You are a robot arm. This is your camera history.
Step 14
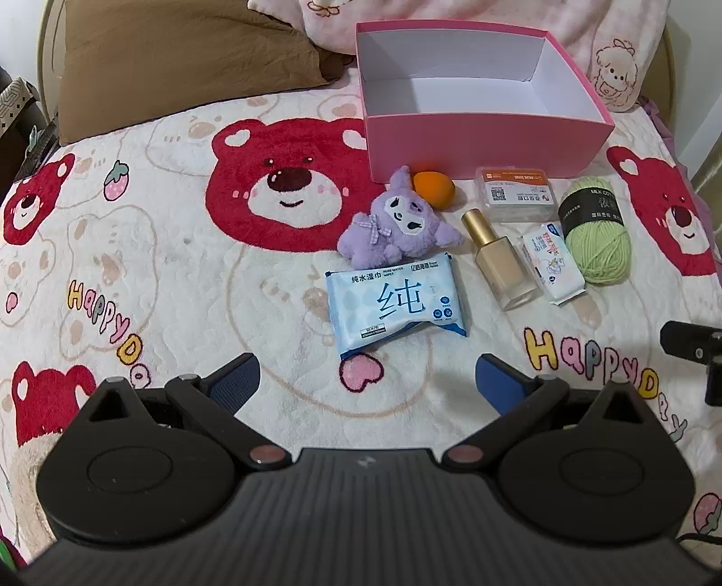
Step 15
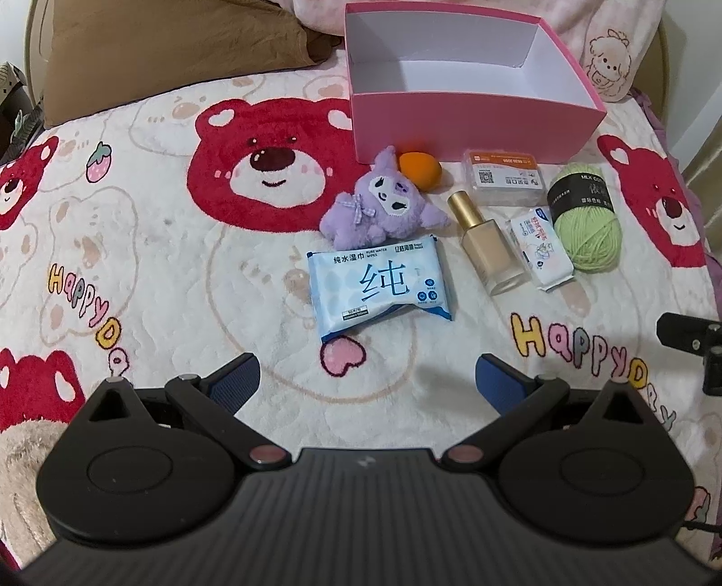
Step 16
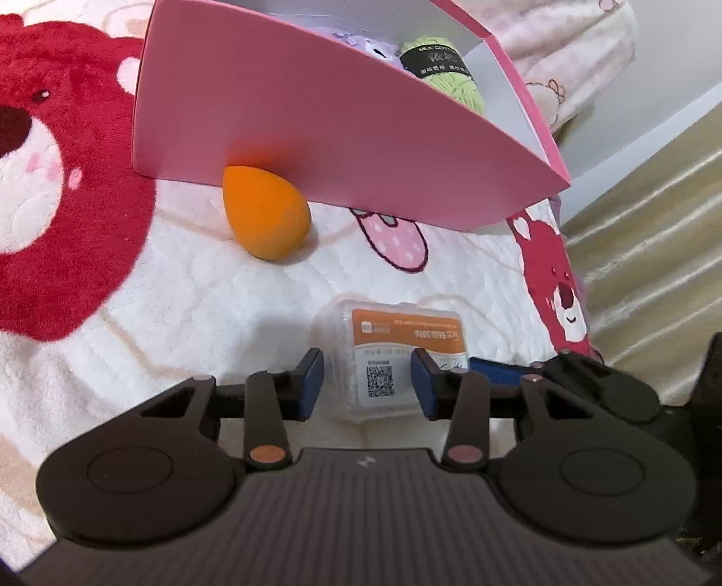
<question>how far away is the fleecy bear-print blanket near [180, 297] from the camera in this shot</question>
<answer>about 13.6 centimeters</answer>
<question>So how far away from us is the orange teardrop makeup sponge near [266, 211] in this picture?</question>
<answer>about 14.9 centimeters</answer>
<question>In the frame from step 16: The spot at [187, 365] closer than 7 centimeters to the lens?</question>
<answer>no</answer>
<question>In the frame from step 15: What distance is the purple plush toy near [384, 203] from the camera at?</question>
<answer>about 31.1 centimeters</answer>
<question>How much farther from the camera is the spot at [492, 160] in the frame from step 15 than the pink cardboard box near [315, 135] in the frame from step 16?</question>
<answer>19.2 centimeters</answer>
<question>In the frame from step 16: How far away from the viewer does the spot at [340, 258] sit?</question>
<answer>about 20.4 centimeters</answer>
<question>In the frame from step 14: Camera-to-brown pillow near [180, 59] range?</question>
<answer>about 39.5 centimeters</answer>
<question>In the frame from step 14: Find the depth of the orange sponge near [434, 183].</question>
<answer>about 34.5 centimeters</answer>
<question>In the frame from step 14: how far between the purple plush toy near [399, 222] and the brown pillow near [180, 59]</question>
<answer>about 45.1 centimeters</answer>
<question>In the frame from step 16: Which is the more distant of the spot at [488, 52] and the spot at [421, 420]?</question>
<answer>the spot at [488, 52]</answer>
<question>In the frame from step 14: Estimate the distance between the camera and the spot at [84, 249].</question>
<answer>about 36.4 centimeters</answer>
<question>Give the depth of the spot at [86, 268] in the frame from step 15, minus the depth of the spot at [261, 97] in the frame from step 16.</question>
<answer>20.1 centimeters</answer>
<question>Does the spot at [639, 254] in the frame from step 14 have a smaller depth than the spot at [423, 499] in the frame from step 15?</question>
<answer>no</answer>
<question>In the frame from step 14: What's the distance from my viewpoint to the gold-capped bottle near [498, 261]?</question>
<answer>about 31.3 centimeters</answer>
